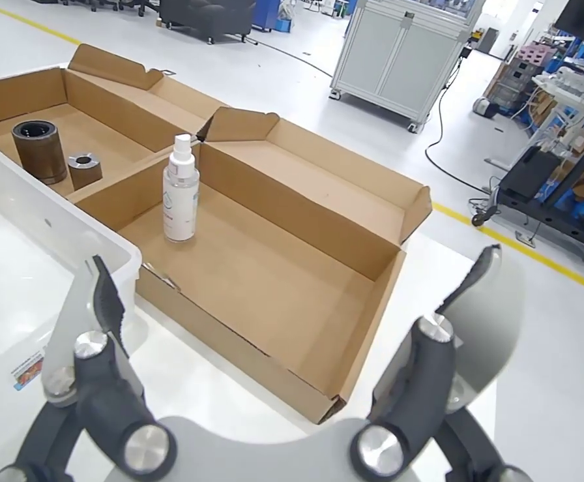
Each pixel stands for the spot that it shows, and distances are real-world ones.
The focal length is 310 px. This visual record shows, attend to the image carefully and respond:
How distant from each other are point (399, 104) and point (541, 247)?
1.478 metres

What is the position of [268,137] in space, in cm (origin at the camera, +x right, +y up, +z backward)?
(-5.1, 21.1, -62.5)

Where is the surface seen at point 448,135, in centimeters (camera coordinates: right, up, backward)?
(139.9, 95.4, -279.5)

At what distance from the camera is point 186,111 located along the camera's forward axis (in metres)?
0.647

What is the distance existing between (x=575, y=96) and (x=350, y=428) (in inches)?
100.87

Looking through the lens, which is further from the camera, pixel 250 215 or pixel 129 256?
pixel 250 215

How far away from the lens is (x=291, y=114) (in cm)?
227.1

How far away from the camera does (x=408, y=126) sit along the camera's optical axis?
8.580 feet

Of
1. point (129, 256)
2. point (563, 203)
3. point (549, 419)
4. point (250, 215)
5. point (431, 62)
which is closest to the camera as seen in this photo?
point (129, 256)

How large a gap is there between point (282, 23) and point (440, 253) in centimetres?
477.3

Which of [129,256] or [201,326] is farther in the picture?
[201,326]

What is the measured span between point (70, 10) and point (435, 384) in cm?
428.9

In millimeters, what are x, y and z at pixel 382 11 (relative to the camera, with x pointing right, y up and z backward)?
(653, 1662, -2181)

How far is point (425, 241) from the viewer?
0.543 m

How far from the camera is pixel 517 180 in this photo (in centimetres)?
177.2

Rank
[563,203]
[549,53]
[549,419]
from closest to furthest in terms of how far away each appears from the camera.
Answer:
1. [549,419]
2. [563,203]
3. [549,53]

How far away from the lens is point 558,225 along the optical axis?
1795mm

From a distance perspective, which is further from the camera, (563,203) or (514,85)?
(514,85)

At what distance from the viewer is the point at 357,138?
88.81 inches

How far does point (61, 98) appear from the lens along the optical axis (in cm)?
53.8

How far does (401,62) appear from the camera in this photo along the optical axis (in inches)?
91.87

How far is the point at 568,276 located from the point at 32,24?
4.233 m

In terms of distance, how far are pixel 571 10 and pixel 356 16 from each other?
1.330m
